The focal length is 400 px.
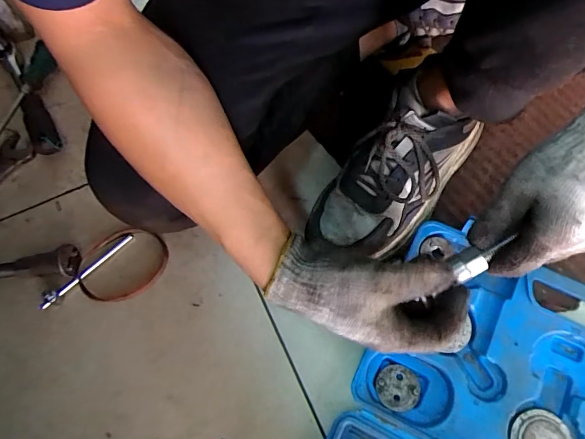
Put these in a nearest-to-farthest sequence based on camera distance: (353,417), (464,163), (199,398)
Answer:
(353,417)
(199,398)
(464,163)

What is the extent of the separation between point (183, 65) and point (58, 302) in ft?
0.928

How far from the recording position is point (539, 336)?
1.184 ft

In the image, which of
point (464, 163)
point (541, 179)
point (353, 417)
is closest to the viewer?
point (541, 179)

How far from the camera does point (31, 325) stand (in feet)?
1.368

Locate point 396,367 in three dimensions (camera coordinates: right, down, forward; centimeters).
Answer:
(10.1, 14.1, 37.6)

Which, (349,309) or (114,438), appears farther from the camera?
(114,438)

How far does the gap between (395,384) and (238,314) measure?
170 millimetres

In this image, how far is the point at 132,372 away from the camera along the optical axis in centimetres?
40.1

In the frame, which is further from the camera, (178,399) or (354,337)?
(178,399)

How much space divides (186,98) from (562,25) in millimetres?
238

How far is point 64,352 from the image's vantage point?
0.416 meters

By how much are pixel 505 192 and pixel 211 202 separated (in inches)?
8.84

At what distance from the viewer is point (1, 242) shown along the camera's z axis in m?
0.444

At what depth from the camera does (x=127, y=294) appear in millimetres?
422

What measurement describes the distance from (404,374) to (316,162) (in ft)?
0.842

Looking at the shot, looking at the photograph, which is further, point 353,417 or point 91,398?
point 91,398

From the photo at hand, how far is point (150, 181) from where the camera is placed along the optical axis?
30.5cm

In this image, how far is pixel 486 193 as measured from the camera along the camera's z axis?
17.78 inches

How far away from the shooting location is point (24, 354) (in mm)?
411

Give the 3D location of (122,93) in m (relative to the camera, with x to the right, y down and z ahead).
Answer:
(-0.115, -0.086, 0.278)

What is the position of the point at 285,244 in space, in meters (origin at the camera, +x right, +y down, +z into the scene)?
(-0.005, 0.019, 0.302)
